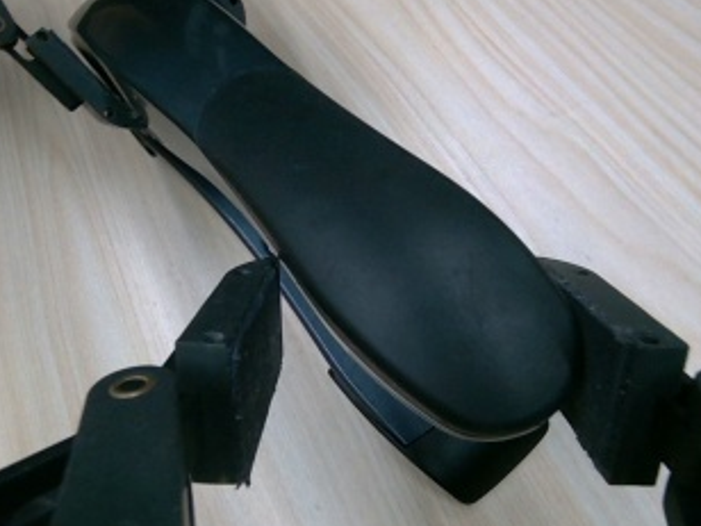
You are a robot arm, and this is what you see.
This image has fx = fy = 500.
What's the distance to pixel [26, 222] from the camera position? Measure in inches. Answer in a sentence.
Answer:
Pixel [26, 222] has a depth from the camera of 8.9 inches.
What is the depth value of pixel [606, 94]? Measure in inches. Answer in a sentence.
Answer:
The distance from the camera to pixel [606, 94] comes out to 8.0 inches.
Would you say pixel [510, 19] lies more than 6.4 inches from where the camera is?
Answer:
Yes.
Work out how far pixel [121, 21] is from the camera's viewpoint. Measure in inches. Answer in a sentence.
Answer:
The distance from the camera to pixel [121, 21] is 6.5 inches.
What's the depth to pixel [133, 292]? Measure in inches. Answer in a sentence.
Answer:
Measured from the camera, pixel [133, 292] is 8.0 inches away.
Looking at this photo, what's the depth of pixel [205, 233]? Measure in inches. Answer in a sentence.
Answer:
Relative to the camera, pixel [205, 233] sits at a depth of 8.2 inches.
